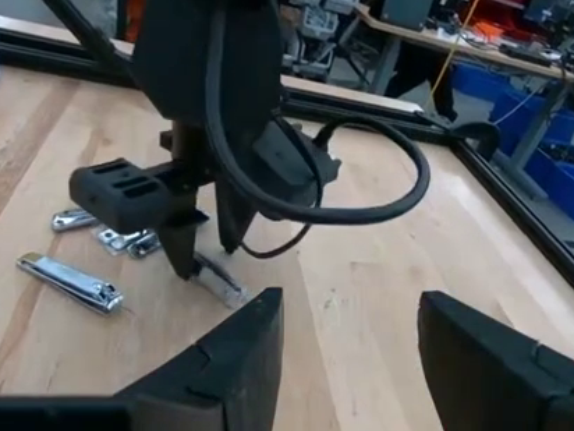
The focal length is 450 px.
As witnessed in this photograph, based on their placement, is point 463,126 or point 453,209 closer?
point 453,209

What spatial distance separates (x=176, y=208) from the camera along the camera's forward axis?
27.5 centimetres

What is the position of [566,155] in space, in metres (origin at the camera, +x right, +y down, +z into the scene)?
(2.026, -0.433, 3.170)

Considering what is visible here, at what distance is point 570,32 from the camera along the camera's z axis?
339.3 centimetres

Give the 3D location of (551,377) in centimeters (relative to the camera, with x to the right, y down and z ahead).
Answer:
(3.7, 2.3, 6.1)

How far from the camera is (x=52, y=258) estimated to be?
0.32 meters

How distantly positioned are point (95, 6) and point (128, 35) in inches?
11.93

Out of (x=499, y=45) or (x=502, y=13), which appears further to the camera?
(x=502, y=13)

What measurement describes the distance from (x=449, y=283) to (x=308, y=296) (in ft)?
0.48

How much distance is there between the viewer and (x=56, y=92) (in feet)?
1.76

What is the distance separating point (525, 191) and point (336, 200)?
2894mm

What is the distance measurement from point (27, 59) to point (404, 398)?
56.8 cm

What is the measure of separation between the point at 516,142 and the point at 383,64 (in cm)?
131.5

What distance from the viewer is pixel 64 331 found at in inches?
10.92

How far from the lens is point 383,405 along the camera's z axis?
0.938ft

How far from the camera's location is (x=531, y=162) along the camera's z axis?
3.04 metres

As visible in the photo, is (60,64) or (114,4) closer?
(60,64)

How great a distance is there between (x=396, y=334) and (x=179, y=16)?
0.27m

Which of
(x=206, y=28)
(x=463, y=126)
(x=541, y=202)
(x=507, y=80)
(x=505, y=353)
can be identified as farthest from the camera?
(x=507, y=80)

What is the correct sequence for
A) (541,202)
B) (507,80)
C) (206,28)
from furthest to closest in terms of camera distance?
(507,80) → (541,202) → (206,28)

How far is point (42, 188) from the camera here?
38.4 cm

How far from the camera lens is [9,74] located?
0.54m

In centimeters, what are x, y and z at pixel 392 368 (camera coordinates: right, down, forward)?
(7.5, 10.8, 31.2)
